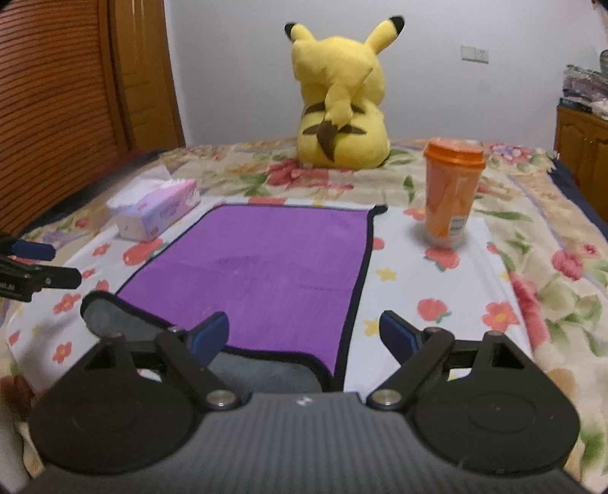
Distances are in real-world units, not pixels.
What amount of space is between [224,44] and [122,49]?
670mm

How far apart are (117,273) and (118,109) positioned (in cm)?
80.9

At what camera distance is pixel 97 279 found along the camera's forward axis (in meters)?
0.343

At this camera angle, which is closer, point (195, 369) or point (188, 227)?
point (195, 369)

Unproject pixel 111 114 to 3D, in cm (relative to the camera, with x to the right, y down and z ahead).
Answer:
(-70.8, -49.2, 75.5)

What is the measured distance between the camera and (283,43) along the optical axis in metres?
1.339

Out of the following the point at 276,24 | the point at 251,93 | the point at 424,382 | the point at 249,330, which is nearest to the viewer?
the point at 424,382

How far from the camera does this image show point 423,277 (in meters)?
0.302

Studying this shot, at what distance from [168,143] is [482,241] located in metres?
1.974

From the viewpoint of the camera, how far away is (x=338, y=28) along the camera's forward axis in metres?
1.219

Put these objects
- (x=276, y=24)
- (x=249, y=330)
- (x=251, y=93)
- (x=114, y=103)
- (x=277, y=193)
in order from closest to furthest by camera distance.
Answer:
(x=249, y=330), (x=277, y=193), (x=114, y=103), (x=276, y=24), (x=251, y=93)

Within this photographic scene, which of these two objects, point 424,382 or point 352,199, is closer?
point 424,382

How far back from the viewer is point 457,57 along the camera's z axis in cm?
112.1

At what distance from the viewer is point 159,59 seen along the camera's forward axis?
140.2cm

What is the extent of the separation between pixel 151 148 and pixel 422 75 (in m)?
1.750

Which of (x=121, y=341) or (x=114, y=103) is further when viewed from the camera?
(x=114, y=103)

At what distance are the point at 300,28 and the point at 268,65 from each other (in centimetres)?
94.7

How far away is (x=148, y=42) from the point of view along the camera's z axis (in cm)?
126.0

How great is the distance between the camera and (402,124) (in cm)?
145.6

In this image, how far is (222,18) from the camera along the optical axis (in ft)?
4.229

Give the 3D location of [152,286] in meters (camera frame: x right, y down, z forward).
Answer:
(-0.195, 0.047, 0.318)

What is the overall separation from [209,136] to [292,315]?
1.909 m

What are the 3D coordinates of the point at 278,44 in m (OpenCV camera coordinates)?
(-0.162, -1.223, 1.348)
